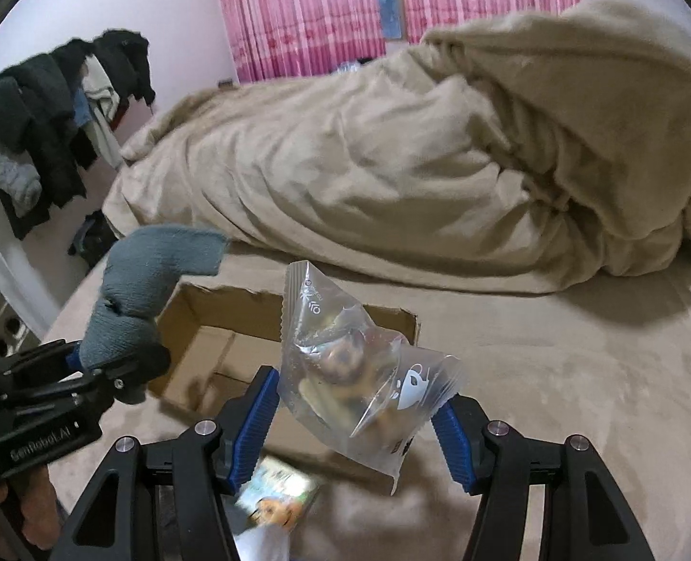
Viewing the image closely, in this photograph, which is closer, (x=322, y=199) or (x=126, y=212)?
(x=322, y=199)

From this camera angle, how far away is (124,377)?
0.377 ft

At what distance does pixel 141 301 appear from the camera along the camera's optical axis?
0.133 meters

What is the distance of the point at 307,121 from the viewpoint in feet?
1.180

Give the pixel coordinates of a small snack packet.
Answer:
(279, 499)

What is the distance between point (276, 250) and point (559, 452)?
40.2cm

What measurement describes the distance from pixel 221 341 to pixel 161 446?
0.255 m

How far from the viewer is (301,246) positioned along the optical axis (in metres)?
0.363

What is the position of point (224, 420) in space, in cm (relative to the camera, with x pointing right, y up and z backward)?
(-3.8, -4.3, -7.8)

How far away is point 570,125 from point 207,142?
1.657ft

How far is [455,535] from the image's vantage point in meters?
0.145

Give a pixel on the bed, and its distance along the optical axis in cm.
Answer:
(571,386), 21.2 cm

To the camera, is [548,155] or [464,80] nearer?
[548,155]

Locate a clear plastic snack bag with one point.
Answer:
(356, 367)

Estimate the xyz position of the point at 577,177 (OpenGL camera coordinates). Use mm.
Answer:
(252, 117, -235)

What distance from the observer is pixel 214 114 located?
20.03 inches

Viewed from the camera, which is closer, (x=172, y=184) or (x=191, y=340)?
(x=191, y=340)

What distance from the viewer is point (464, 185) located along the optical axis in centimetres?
26.4

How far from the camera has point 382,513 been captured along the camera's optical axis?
0.556 ft

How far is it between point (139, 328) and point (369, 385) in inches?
4.91

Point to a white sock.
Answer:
(265,558)
